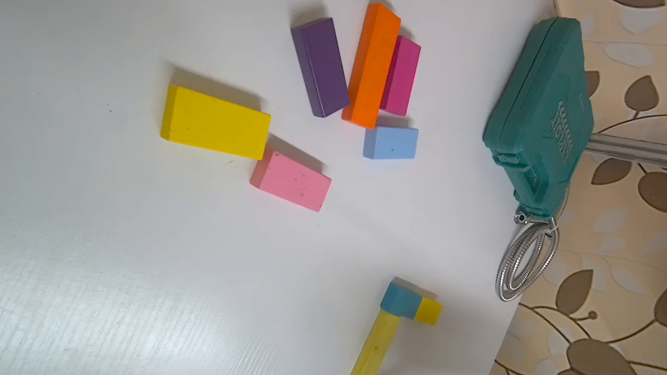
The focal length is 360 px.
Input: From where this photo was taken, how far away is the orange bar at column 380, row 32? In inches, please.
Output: Roughly 11.3 inches from the viewpoint.
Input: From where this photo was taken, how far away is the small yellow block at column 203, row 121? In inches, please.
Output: Roughly 8.3 inches from the viewpoint.
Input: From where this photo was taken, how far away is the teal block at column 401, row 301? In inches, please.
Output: Roughly 16.4 inches from the viewpoint.
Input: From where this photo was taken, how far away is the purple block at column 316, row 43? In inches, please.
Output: Roughly 9.9 inches from the viewpoint.
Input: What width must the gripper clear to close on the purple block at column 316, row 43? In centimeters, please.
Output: It measures about 3.1 centimeters.
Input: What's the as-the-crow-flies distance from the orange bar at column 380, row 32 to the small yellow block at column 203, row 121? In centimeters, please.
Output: The distance is about 15.6 centimeters.
